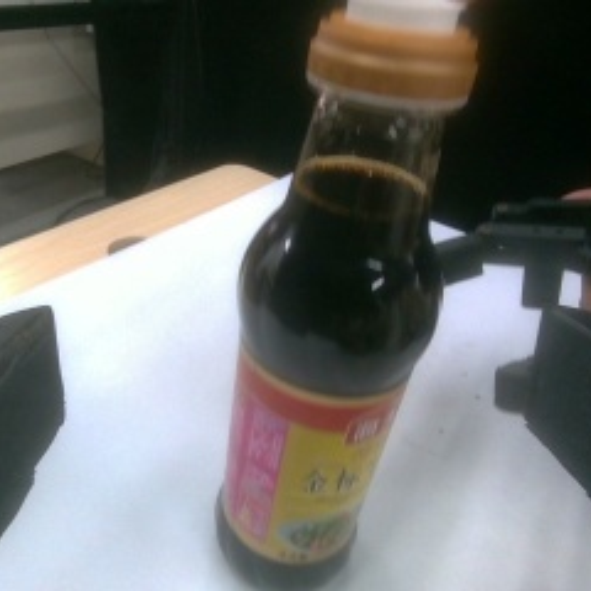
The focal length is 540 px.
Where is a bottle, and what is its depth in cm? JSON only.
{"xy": [341, 274], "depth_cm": 14.7}
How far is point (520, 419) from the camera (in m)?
0.346
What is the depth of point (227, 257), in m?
0.478
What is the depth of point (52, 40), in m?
1.573
